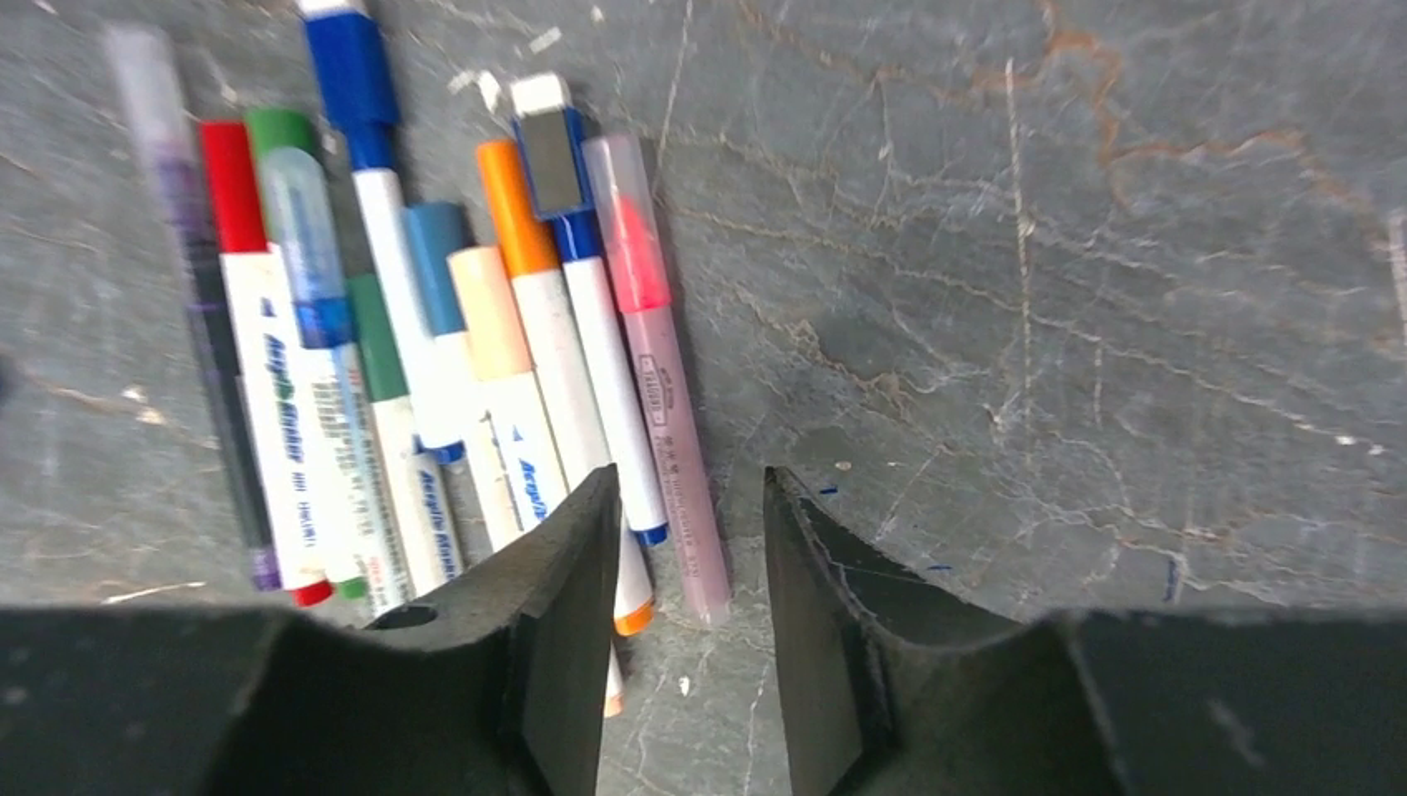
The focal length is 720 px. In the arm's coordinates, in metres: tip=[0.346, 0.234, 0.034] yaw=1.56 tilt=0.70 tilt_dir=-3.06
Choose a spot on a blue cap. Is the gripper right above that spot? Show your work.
Blue cap: pixel (437, 228)
Spot straight below the gripper: (701, 449)
Offset right in the picture ≈ -0.061 m
Offset up in the picture ≈ 0.052 m
Picture right, in the arm's axes = (cos(yaw), sin(yaw)) = (cos(1.56), sin(1.56)) = (0.011, 1.000)
Picture up, in the arm's axes = (-sin(yaw), cos(yaw)) = (-1.000, 0.011)
Move = offset right · picture right + offset up · picture up = -0.061 · (0.011, 1.000) + 0.052 · (-1.000, 0.011) = (-0.053, -0.060) m
Goal = tip + move = (0.346, 0.234) + (-0.053, -0.060) = (0.293, 0.174) m
Distance to move = √((-0.053)² + (-0.060)²) = 0.080 m
Lined up (within 0.02 m)? 0.080 ≥ 0.02, so no
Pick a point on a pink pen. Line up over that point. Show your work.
Pink pen: pixel (613, 150)
Spot straight below the gripper: (701, 449)
Offset right in the picture ≈ -0.019 m
Offset up in the picture ≈ 0.069 m
Picture right, in the arm's axes = (cos(yaw), sin(yaw)) = (cos(1.56), sin(1.56)) = (0.011, 1.000)
Picture up, in the arm's axes = (-sin(yaw), cos(yaw)) = (-1.000, 0.011)
Move = offset right · picture right + offset up · picture up = -0.019 · (0.011, 1.000) + 0.069 · (-1.000, 0.011) = (-0.069, -0.018) m
Goal = tip + move = (0.346, 0.234) + (-0.069, -0.018) = (0.277, 0.216) m
Distance to move = √((-0.069)² + (-0.018)²) = 0.071 m
Lined up already (within 0.02 m)? 0.071 ≥ 0.02, so no
